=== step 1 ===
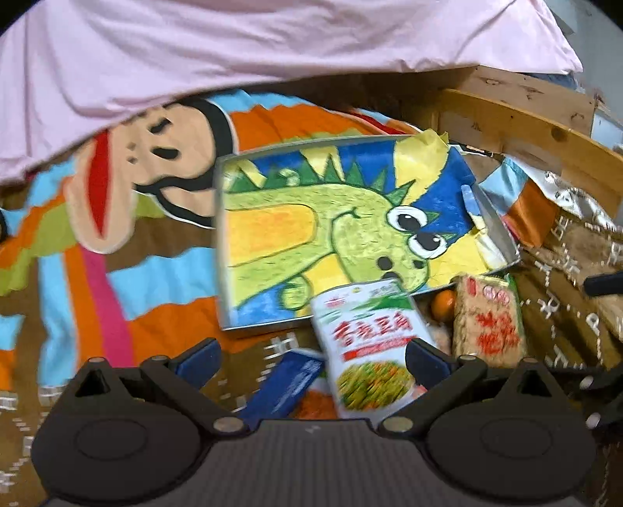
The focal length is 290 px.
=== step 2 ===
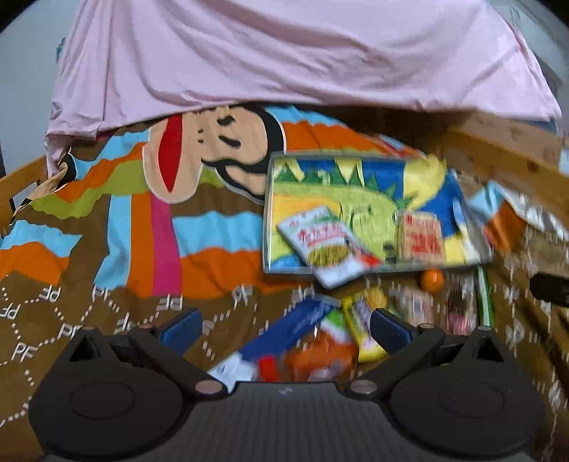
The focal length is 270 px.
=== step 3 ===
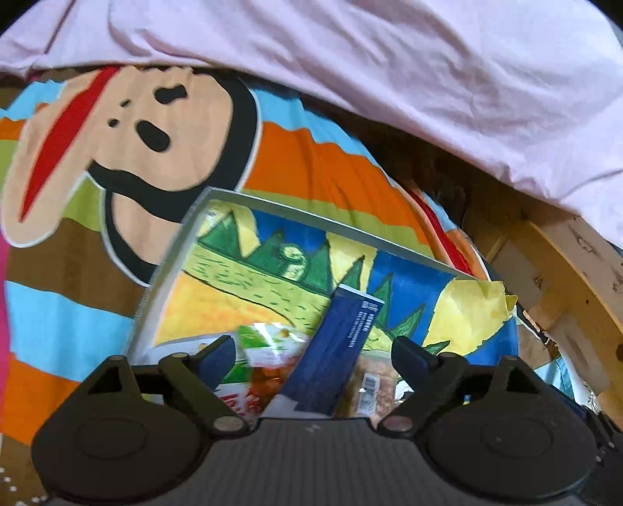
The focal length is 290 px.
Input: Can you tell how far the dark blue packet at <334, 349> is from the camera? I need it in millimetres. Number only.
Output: 209
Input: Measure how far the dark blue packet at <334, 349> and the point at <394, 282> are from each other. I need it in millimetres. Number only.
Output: 119
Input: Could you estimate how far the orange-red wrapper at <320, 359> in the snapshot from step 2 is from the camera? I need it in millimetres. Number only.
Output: 234
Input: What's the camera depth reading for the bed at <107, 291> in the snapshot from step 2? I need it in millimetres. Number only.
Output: 269
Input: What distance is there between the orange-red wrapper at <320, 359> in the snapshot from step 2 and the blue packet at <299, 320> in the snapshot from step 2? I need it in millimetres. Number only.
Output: 65
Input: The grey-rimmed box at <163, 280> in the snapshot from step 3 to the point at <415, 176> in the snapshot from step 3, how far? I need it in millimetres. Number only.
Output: 444
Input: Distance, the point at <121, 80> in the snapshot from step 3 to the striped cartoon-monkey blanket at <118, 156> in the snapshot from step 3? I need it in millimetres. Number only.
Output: 139
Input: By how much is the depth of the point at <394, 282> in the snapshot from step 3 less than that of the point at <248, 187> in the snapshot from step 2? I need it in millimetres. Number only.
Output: 147
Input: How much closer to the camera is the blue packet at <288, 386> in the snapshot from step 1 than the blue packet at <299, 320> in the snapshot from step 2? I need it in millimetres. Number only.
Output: 50
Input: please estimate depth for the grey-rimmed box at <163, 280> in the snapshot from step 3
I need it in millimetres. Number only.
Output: 209
